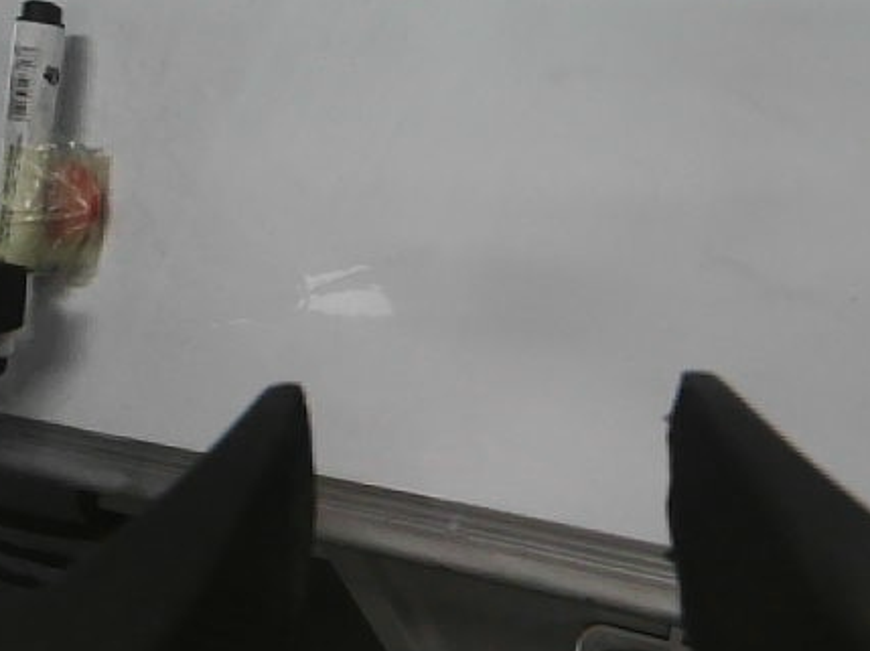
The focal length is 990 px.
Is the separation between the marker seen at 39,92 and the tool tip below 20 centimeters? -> nope
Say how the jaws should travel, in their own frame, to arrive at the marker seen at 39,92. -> 16.5 centimeters left, 2.7 centimeters down, 25.9 centimeters forward
